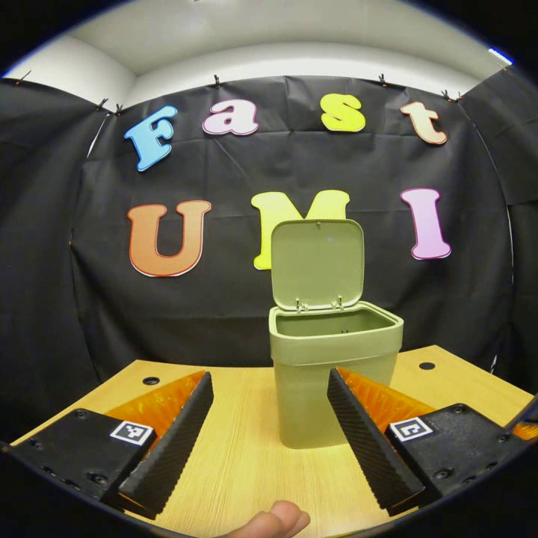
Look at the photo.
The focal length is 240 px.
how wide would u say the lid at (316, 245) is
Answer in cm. The lid at (316, 245) has a width of 17.6 cm.
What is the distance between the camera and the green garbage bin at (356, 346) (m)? The camera is separated from the green garbage bin at (356, 346) by 0.266 m.
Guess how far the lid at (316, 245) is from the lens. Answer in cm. From the lens, the lid at (316, 245) is about 42.6 cm away.
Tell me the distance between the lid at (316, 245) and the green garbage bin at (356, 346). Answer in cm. In the real scene, the lid at (316, 245) and the green garbage bin at (356, 346) are separated by 22.7 cm, point to point.
